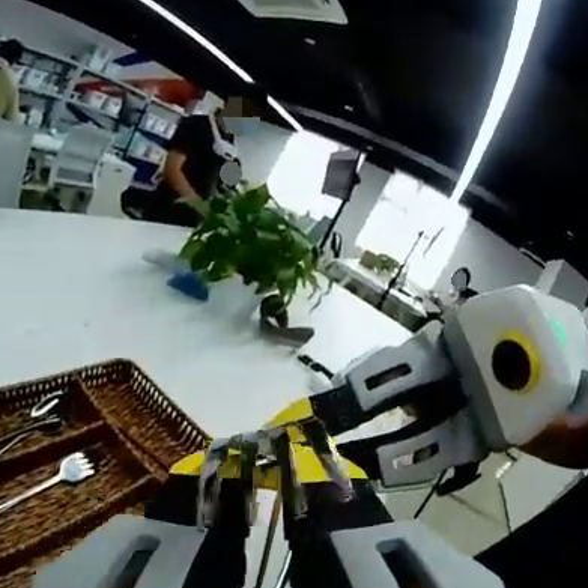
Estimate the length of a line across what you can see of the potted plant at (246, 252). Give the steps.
Actual span ~ 24.0 cm
Edges: (215, 284), (287, 212)
Apparent span = sqrt((287 - 215)**2 + (284 - 212)**2) = 102 px
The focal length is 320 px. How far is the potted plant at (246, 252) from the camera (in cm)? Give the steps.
Depth = focal length * actual span / apparent span = 320 * 24.0 / 102 = 75.3 cm
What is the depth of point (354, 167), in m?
1.903
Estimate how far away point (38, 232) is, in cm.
68.9
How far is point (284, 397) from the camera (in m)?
0.613
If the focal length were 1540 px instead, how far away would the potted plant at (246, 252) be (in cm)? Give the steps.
Depth = focal length * actual span / apparent span = 1540 * 24.0 / 102 = 362.4 cm
